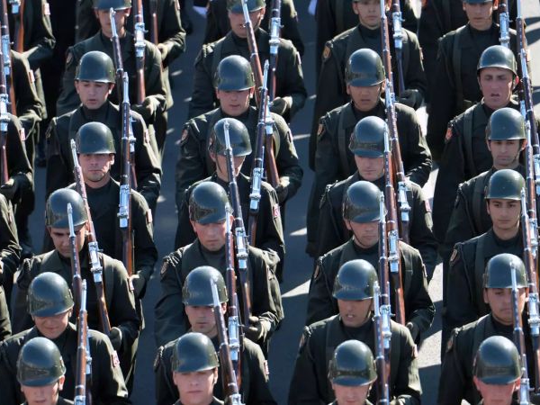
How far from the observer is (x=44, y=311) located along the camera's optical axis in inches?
539

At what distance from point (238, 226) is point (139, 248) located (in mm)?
1314

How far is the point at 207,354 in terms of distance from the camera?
42.2ft

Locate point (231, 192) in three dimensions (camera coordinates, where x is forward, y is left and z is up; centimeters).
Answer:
(1486, 29, 8)

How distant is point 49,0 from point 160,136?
2.59 meters

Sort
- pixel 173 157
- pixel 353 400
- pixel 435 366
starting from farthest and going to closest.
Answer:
pixel 173 157
pixel 435 366
pixel 353 400

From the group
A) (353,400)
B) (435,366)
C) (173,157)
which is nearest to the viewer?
(353,400)

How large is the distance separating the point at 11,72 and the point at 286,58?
2478 millimetres

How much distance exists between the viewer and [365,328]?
537 inches

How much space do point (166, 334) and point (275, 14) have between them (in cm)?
460

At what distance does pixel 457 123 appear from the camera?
639 inches

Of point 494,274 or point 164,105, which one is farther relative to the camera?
point 164,105

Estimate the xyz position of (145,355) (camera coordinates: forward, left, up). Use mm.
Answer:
(16125, 1022, -1258)

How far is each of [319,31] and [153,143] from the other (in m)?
2.67

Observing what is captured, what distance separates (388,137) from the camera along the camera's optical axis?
1525 centimetres

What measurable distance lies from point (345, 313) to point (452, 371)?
32.9 inches

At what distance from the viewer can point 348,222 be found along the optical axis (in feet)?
47.8

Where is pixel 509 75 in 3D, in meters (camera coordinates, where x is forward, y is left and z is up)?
(16.16, -1.96, 1.04)

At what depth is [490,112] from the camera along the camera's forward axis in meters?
16.1

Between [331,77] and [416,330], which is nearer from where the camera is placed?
[416,330]

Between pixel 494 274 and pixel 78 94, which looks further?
pixel 78 94

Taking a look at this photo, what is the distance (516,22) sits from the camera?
1750 centimetres

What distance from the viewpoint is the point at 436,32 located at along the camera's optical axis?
18704 mm
